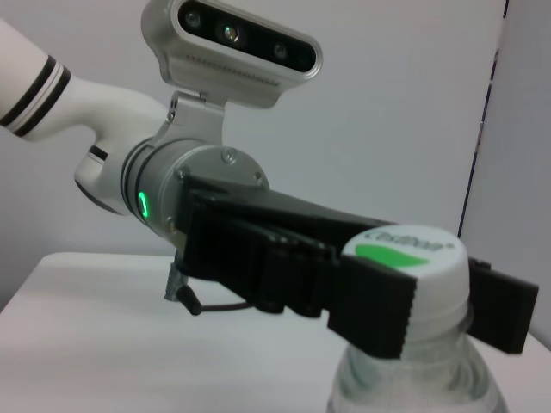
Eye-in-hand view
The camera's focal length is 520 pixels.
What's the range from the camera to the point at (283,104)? 70.4cm
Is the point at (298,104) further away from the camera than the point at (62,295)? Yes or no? yes
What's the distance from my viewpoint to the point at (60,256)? 70.1cm
